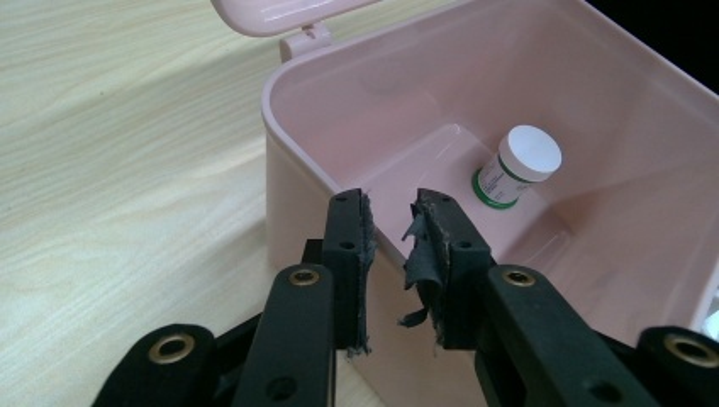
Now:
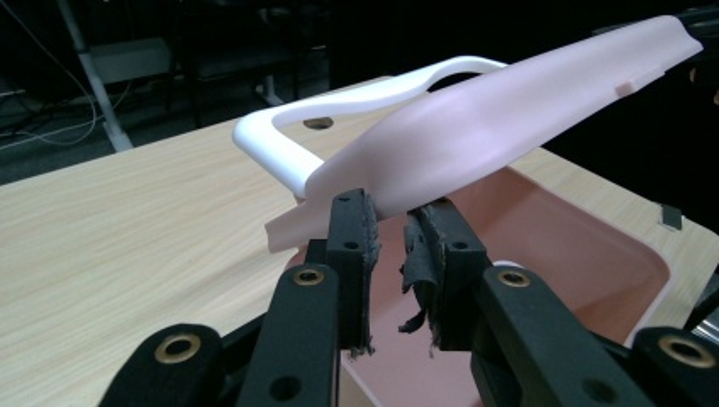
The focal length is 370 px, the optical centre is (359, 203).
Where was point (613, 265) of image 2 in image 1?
[672, 136]
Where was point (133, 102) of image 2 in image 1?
out of view
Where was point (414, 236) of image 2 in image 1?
on the gripper
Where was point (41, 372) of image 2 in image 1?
out of view
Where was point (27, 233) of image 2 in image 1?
out of view
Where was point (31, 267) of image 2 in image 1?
out of view
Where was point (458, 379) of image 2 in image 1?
hidden
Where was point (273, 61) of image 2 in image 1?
out of view
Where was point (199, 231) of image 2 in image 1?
[112, 54]
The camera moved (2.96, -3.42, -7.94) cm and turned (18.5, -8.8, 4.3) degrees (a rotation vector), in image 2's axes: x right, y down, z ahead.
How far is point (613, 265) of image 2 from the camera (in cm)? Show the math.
Same point in image 1: (672, 136)
Lens distortion: small
Corrected for the turn = (672, 136) rotated by (-18.5, 8.8, -4.3) degrees = (775, 227)
Parallax in x = 775 − 613 = 162 px
Pixels from centre = 775 − 359 = 416 px
Depth = (focal length × move right − pixels from centre × move ahead) ÷ parallax = (370 × 2.96 − 416 × (-7.94)) ÷ 162 = (1095.2 − (-3303.04)) ÷ 162 = 4398.24 ÷ 162 = 27.1 cm
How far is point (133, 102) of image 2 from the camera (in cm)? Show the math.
Same point in image 1: out of view, so can't triangulate
Estimated depth ≈ 186.6 cm
